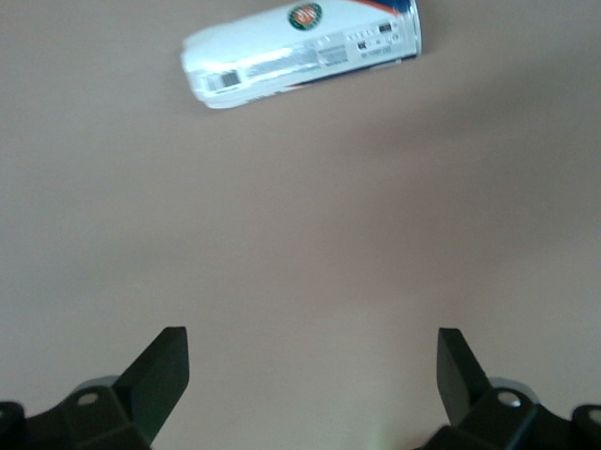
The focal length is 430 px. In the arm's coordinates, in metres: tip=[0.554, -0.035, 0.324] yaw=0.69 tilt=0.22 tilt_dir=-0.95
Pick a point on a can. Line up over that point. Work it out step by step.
Can: at (303, 39)
Spot straight below the gripper: (334, 159)
Offset right in the image ~ -0.021 m
Offset up in the image ~ 0.124 m
Image right, in the arm's axes = (cos(yaw), sin(yaw)) = (cos(0.69), sin(0.69)) = (0.771, 0.637)
Image up, in the arm's axes = (-sin(yaw), cos(yaw)) = (-0.637, 0.771)
Move = offset right * image right + offset up * image up = -0.021 * (0.771, 0.637) + 0.124 * (-0.637, 0.771) = (-0.095, 0.082) m
Target = tip + move = (0.554, -0.035) + (-0.095, 0.082) = (0.459, 0.047) m
Distance to move = sqrt((-0.095)**2 + 0.082**2) = 0.125 m
Already lined up (within 0.02 m)? 0.125 >= 0.02, so no
